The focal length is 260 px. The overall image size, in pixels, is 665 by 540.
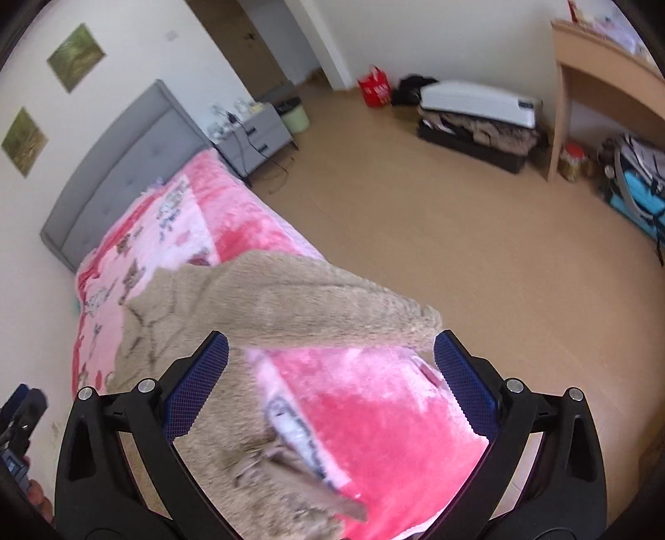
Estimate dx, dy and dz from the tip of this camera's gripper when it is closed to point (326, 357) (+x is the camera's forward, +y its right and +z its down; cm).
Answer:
(19.0, -1.0, 8.5)

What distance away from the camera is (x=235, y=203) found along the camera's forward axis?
2.321 feet

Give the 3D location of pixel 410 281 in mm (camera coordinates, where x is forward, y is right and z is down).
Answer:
(882, 270, 63)

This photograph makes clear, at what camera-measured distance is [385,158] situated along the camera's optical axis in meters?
1.309

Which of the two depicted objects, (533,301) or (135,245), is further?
(135,245)

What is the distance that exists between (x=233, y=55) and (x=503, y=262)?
3.634 metres

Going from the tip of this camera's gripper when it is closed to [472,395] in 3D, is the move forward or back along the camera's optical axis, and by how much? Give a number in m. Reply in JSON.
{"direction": "back", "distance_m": 0.056}

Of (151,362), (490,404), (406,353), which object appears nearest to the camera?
(490,404)

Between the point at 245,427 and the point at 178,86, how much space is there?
2.084 meters

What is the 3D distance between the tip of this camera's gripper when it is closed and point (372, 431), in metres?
0.191

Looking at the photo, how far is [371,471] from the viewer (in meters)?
0.212

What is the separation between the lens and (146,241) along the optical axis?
35.36 inches

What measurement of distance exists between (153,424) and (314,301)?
0.308 metres

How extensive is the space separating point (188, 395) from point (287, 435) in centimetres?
26.2

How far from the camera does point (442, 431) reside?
223 mm

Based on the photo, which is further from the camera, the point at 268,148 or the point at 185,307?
the point at 268,148

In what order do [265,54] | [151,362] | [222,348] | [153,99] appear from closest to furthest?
1. [222,348]
2. [151,362]
3. [153,99]
4. [265,54]

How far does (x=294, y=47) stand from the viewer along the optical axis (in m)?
2.614

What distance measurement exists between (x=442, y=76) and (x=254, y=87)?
8.517ft

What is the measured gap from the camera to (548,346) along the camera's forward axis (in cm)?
54.7

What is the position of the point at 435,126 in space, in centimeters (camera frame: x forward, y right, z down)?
(108.3, 51.1, -68.9)

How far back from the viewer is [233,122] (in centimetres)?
143.3

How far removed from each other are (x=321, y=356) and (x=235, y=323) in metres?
0.140

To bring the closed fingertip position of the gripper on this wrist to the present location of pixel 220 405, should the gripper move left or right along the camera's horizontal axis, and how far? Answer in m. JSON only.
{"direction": "left", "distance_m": 0.147}

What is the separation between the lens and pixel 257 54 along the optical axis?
2483mm

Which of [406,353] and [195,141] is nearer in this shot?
[406,353]

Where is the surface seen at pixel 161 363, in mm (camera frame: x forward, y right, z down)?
(396, -339, 196)
